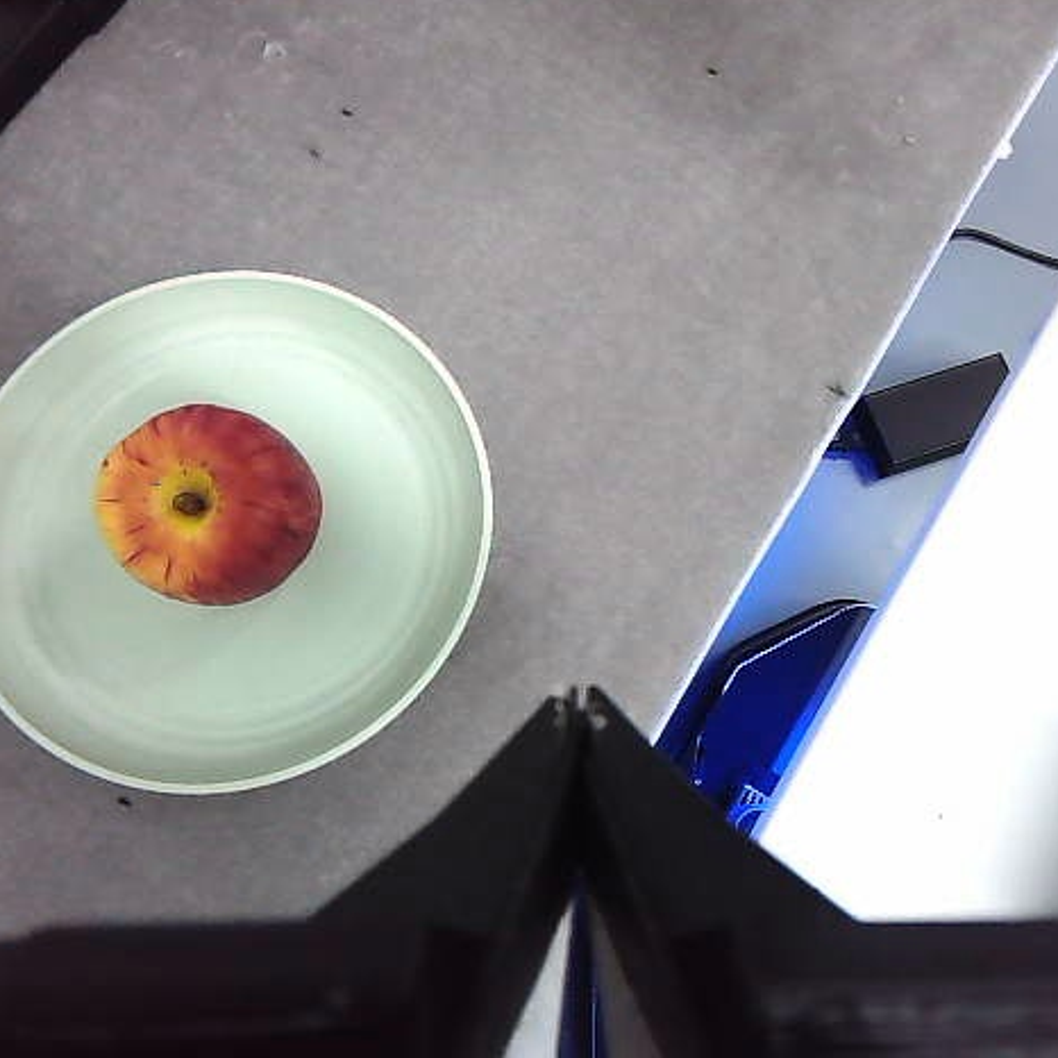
Distance of the green plate from the lens? Answer in millimetres. Number only.
390
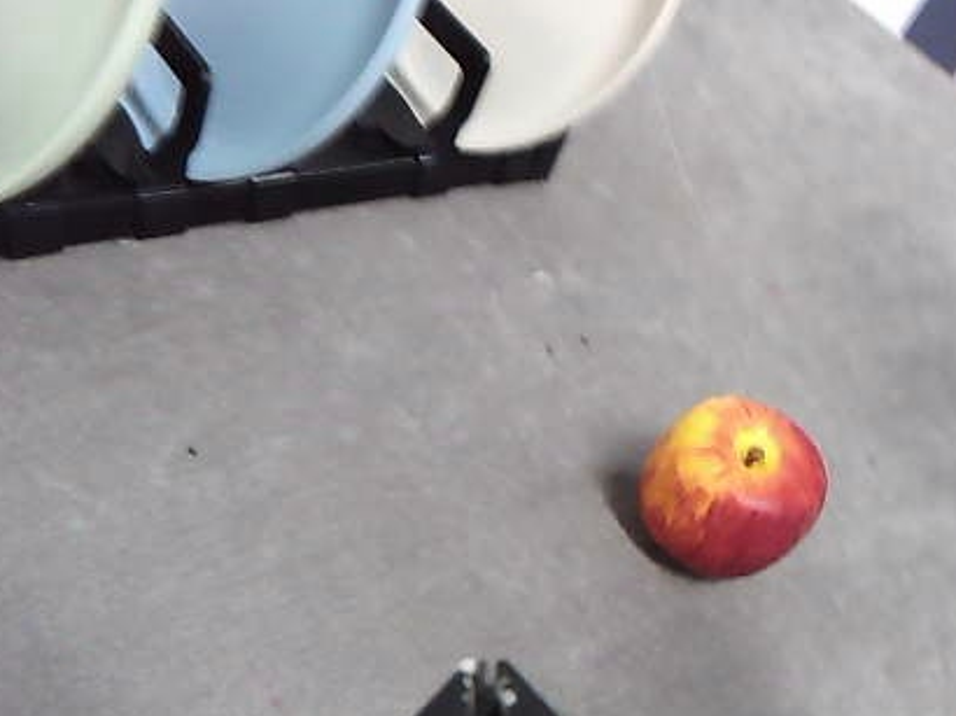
Distance of the plate near 15,26 from the lens? Answer in millimetres. Number only.
411
